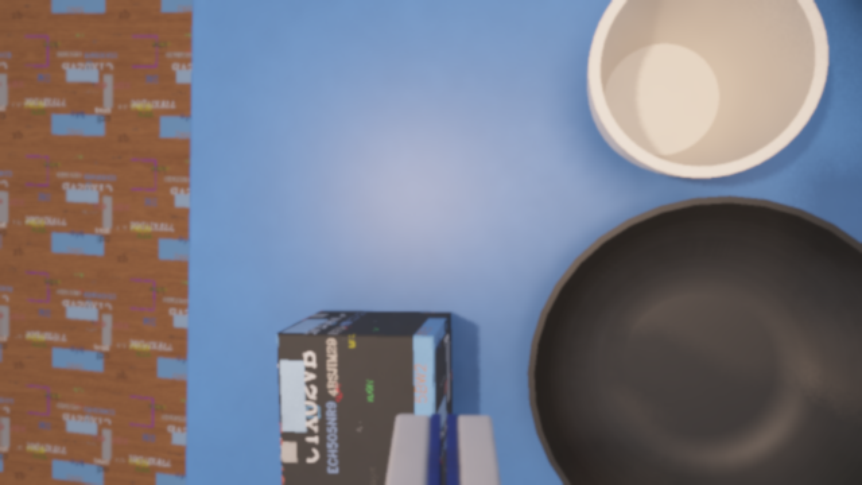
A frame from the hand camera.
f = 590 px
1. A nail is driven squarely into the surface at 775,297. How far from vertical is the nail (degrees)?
28
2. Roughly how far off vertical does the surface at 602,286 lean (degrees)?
50
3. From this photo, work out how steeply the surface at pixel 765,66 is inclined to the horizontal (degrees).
82
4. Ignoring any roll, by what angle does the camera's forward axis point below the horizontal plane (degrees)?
80
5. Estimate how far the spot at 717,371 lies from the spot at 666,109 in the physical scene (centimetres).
13.1
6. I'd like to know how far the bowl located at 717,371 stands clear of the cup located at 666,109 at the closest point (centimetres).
1.1
